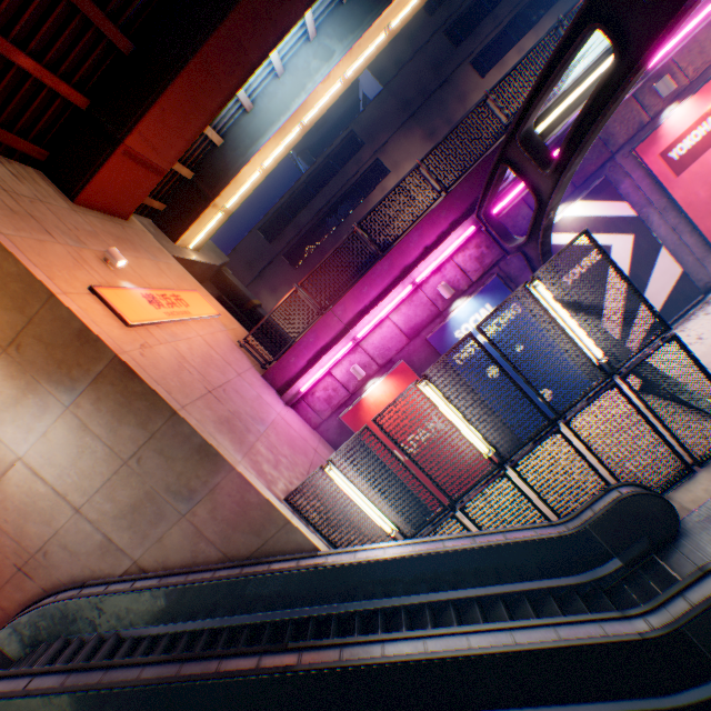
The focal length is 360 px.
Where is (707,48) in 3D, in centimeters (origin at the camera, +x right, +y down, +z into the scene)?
(888, -776, 898)

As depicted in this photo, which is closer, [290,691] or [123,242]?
[290,691]

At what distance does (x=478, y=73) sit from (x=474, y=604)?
117 ft

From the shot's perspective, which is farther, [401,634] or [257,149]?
[257,149]

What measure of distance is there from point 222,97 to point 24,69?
4.56 meters

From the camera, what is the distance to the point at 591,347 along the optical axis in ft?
20.4

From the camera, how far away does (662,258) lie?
31.9 feet

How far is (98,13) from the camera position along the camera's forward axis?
25.7 feet

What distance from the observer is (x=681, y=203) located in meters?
9.48

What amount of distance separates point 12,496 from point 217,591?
457 cm

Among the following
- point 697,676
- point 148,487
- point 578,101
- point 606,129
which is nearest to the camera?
point 697,676

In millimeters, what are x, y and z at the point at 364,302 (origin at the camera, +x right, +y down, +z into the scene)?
(276, -1545, 10406)

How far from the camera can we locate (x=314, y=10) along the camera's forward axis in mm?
12773

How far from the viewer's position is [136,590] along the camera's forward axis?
6.73 metres

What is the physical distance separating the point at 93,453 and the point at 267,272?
2573cm

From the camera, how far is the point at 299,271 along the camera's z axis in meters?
30.7

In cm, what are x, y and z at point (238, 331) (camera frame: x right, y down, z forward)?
(-401, -82, 1215)

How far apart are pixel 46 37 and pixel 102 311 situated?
6417 millimetres

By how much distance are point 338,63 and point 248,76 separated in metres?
4.84

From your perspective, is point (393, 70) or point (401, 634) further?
point (393, 70)

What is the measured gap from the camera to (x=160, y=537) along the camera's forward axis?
7094 millimetres

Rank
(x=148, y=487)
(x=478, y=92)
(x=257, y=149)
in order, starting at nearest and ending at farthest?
(x=148, y=487)
(x=257, y=149)
(x=478, y=92)

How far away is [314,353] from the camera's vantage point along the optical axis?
35.1 feet
